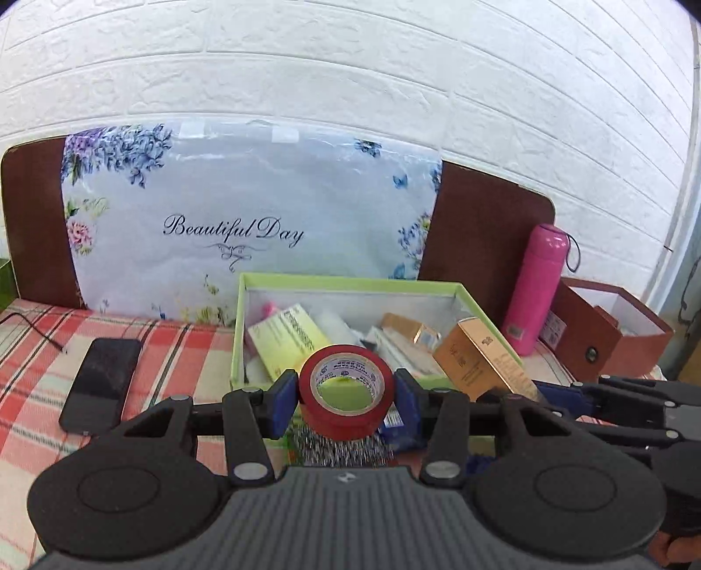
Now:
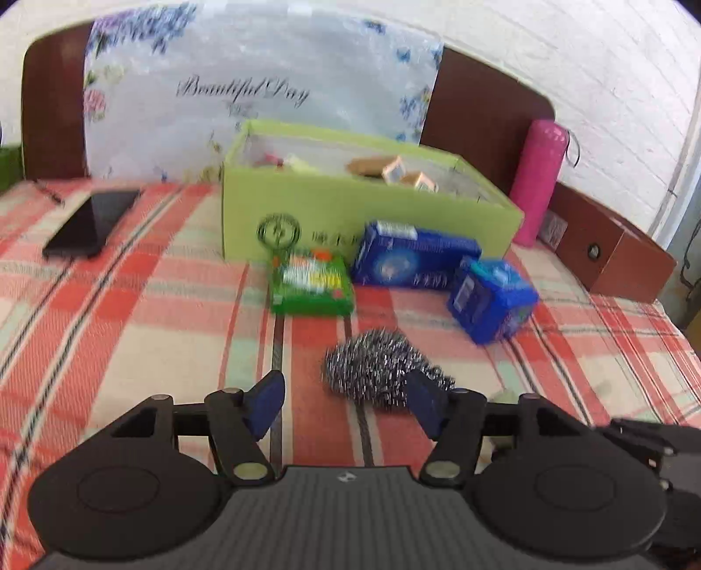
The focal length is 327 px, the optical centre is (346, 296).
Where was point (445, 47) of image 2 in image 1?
[443, 162]
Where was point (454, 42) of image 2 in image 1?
[452, 153]
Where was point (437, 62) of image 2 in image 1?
[436, 184]
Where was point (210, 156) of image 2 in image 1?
[207, 297]
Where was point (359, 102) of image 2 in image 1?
[356, 237]
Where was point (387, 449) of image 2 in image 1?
out of view
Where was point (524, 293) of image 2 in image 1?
hidden
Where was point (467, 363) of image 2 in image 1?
hidden
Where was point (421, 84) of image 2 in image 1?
[420, 210]
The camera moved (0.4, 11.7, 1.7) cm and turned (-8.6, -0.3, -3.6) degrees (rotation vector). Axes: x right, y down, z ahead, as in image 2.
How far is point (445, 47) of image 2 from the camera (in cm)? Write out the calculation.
In image 1: (443, 162)
Lens distortion: too large to triangulate
Depth ≈ 31.7 cm
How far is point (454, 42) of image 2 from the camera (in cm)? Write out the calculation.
In image 1: (452, 153)
Lens distortion: too large to triangulate
Depth ≈ 32.7 cm
